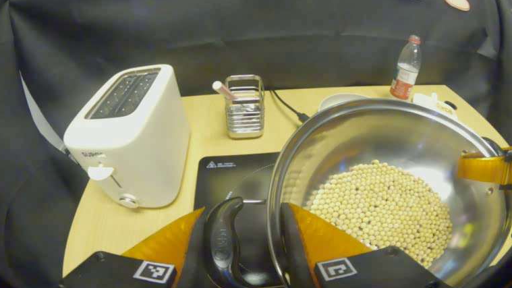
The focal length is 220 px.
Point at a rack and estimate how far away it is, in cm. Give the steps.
Pixel: (243, 106)
Endpoints: (225, 106), (263, 106)
Size in the image = 263 - 225 = 38 px
Physical size ≈ 7.8 cm
Depth = focal length × physical size / size in the image = 220 × 7.8 / 38 = 45.2 cm
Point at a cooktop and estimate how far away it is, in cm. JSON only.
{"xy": [232, 172], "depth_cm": 31.4}
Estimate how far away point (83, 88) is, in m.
0.529
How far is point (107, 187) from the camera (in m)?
0.255
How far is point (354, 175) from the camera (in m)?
0.211
